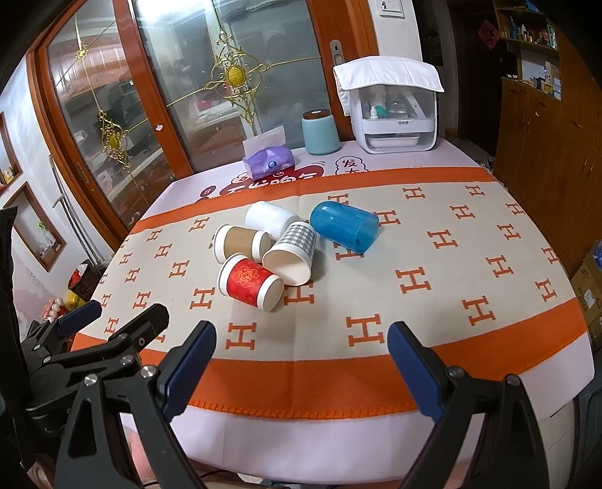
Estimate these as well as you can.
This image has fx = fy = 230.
Of the purple tissue pack and the red paper cup at (250, 283), the more distant from the viewpoint is the purple tissue pack.
The z-distance from the camera to the brown-sleeved paper cup at (241, 243) is 14.7 inches.
Comparing the blue plastic cup at (344, 226) and the white cup at (270, 219), the more distant object is the white cup.
A gripper closing on the blue plastic cup at (344, 226) needs an opening of about 2.6 inches.
Measured from the camera, the closer of the light blue canister and the grey checked paper cup at (292, 253) is the grey checked paper cup.
